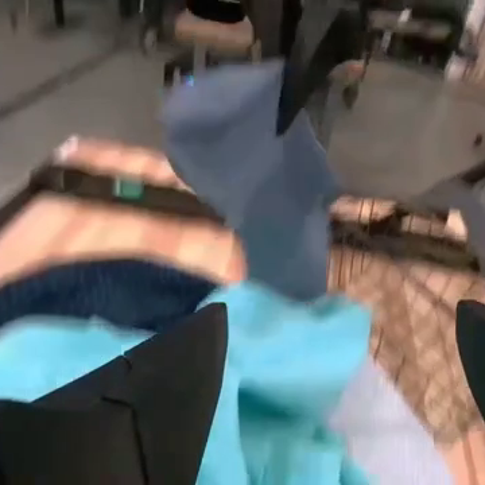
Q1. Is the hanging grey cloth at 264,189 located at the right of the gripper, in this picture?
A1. No

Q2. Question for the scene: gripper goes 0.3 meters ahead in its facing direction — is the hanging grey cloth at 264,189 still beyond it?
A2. No

